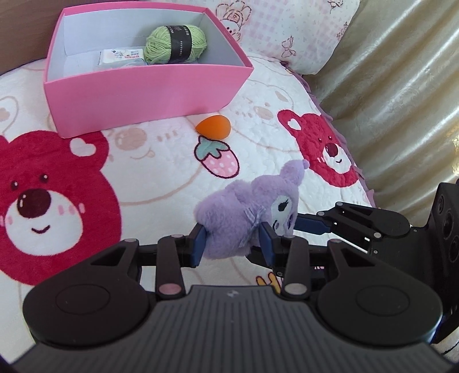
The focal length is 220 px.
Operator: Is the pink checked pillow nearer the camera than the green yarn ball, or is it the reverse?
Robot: The green yarn ball.
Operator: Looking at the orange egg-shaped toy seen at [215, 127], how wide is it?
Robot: Roughly 3.7 cm.
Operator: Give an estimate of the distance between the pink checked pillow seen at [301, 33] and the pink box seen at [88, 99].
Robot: Roughly 56.7 cm.
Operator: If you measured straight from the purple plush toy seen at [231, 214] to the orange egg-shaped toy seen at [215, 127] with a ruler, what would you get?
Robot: Roughly 19.9 cm.
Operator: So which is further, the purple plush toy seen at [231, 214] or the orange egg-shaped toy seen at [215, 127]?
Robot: The orange egg-shaped toy.
